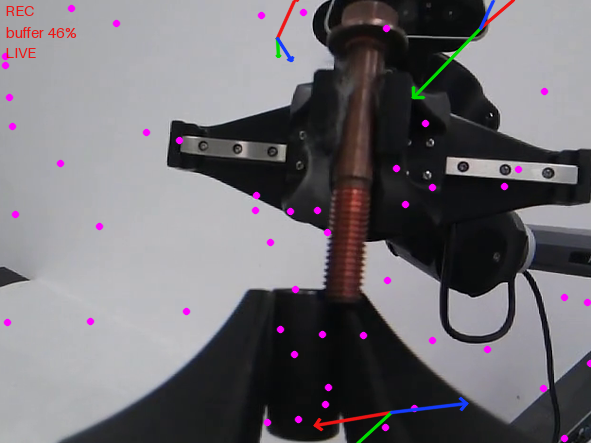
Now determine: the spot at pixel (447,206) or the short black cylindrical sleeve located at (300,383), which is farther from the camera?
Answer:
spot at pixel (447,206)
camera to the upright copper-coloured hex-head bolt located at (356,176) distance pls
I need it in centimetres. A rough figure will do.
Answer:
11
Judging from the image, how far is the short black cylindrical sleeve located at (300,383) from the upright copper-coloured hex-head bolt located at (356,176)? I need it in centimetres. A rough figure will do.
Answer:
5
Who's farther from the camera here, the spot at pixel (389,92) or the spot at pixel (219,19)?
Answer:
spot at pixel (219,19)
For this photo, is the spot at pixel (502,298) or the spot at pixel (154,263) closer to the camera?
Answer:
spot at pixel (502,298)
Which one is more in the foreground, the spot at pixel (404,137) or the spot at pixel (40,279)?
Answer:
spot at pixel (404,137)
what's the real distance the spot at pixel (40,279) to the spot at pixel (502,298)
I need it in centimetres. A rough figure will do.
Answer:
73
